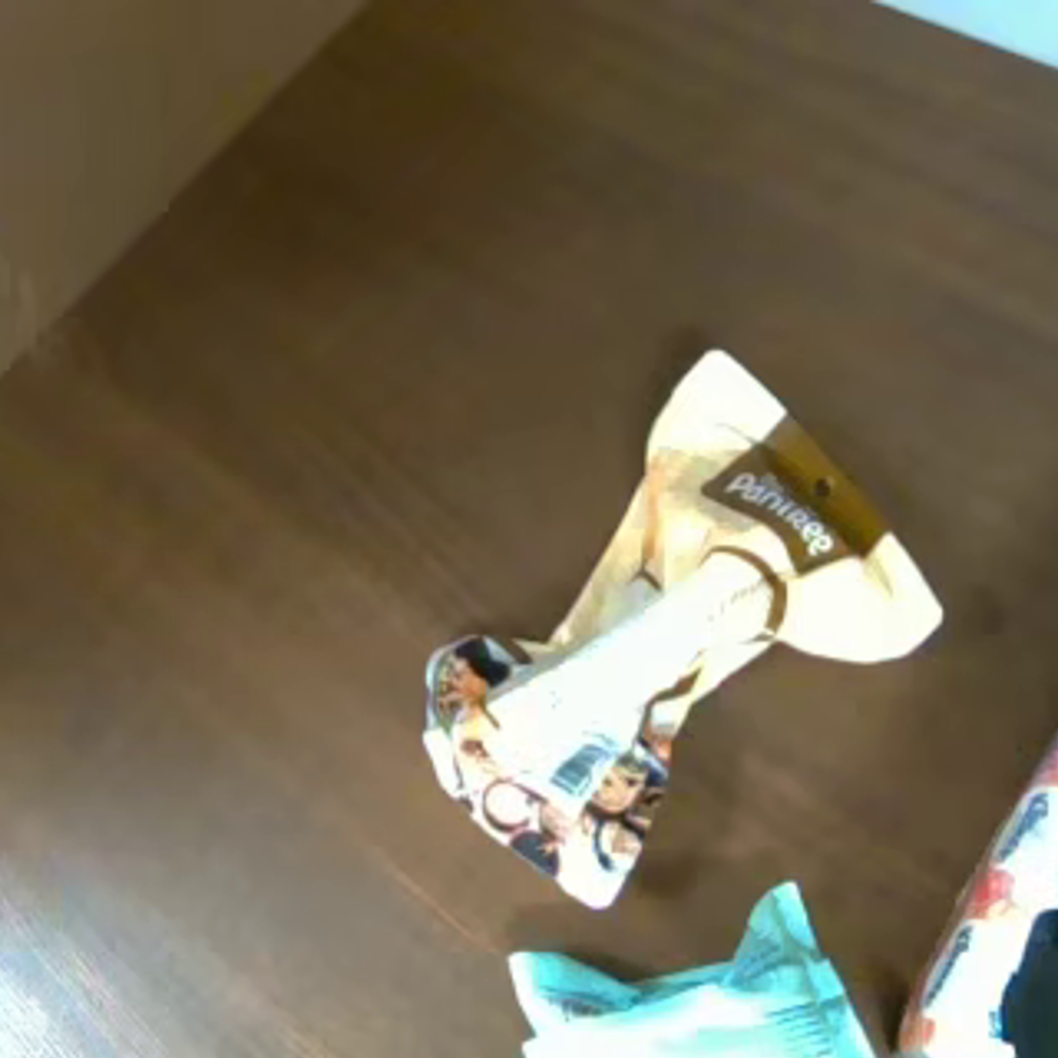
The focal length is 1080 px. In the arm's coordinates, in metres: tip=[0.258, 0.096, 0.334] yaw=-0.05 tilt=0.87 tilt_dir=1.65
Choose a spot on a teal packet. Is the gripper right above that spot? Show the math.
Teal packet: at (745, 1023)
Spot straight below the gripper: (619, 1040)
Error right in the picture ≈ 0.043 m
Error up in the picture ≈ 0.005 m
Picture right, in the arm's axes = (cos(yaw), sin(yaw)) = (cos(-0.05), sin(-0.05)) = (0.999, -0.050)
Picture up, in the arm's axes = (-sin(yaw), cos(yaw)) = (0.050, 0.999)
Move = error right * picture right + error up * picture up = 0.043 * (0.999, -0.050) + 0.005 * (0.050, 0.999) = (0.043, 0.003) m
Target = tip + move = (0.258, 0.096) + (0.043, 0.003) = (0.301, 0.099) m
Distance to move = sqrt(0.043^2 + 0.003^2) = 0.043 m
Lined up (within 0.02 m)? 0.043 >= 0.02, so no
